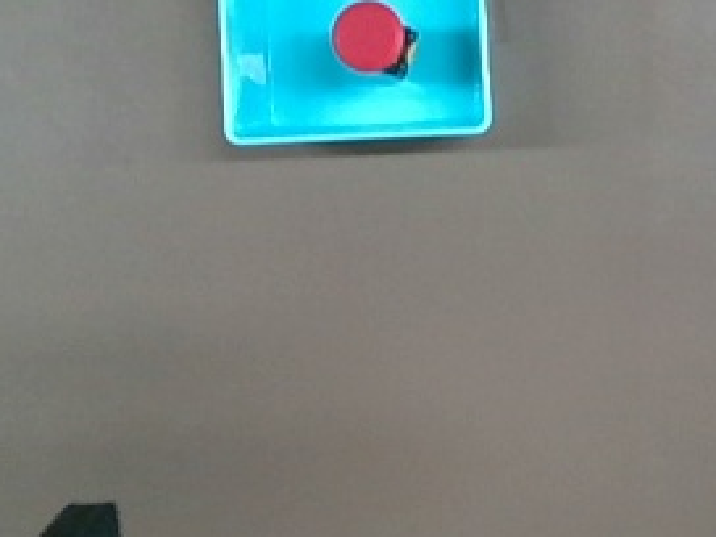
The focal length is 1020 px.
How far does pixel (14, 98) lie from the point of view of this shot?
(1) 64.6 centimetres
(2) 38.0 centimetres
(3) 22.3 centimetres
(1) 64.6 centimetres
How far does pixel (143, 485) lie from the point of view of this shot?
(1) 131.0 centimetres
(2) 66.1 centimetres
(2) 66.1 centimetres
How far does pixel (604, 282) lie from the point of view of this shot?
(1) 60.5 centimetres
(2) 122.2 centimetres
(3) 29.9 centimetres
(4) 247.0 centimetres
(1) 60.5 centimetres
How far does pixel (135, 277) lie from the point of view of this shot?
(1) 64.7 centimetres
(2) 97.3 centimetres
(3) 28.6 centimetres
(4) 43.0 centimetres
(1) 64.7 centimetres
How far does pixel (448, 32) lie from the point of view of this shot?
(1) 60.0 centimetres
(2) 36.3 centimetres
(1) 60.0 centimetres
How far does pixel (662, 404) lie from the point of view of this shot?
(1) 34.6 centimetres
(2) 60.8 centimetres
(2) 60.8 centimetres
